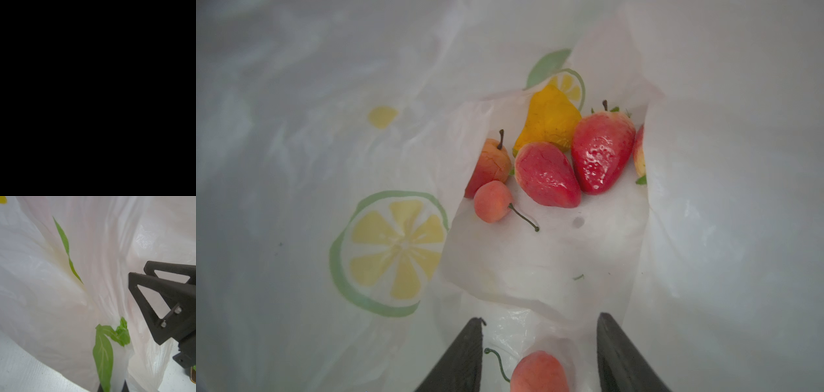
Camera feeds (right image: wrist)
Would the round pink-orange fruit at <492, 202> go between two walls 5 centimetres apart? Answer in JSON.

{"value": true}

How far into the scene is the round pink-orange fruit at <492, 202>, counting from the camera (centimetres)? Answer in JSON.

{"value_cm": 21.0}

